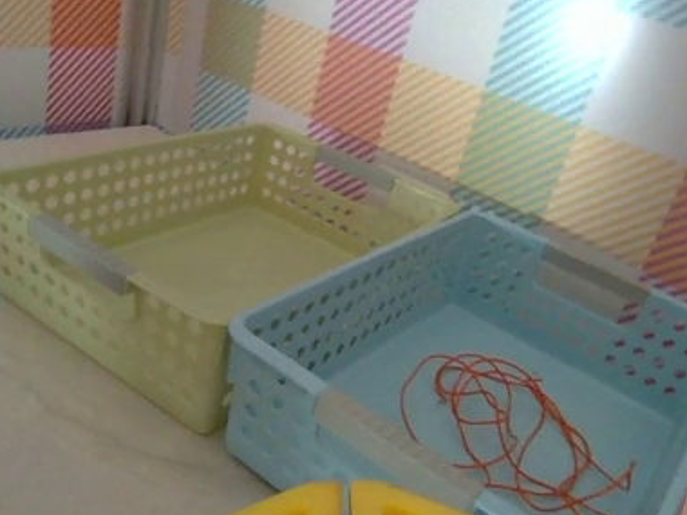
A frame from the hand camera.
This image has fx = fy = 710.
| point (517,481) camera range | 40.2 cm |
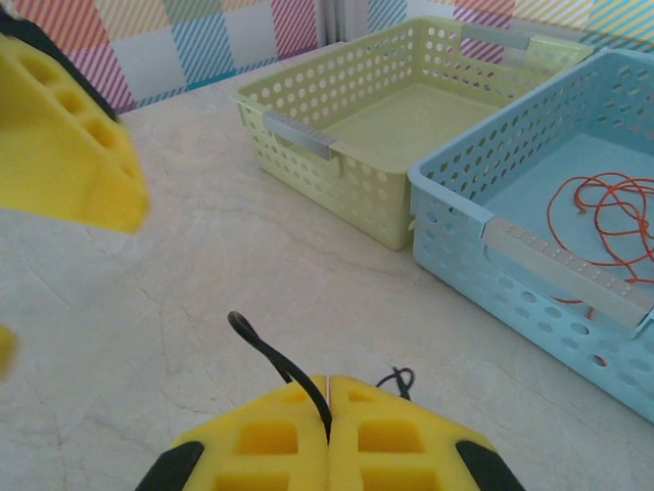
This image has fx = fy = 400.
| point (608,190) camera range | 31.9 cm |
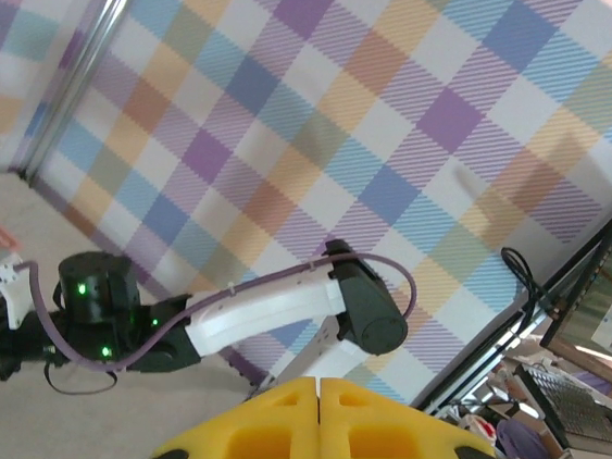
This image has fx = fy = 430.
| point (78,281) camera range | 43.3 cm |
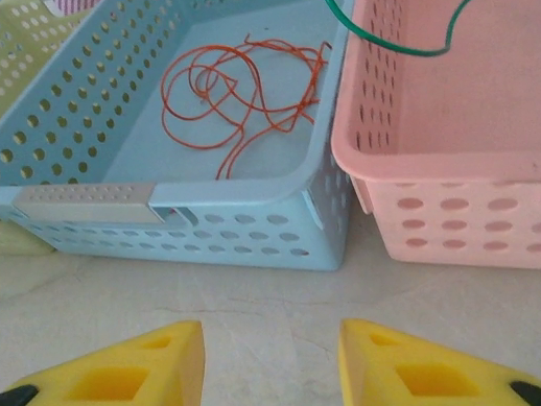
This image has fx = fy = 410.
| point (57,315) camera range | 25.1 cm |
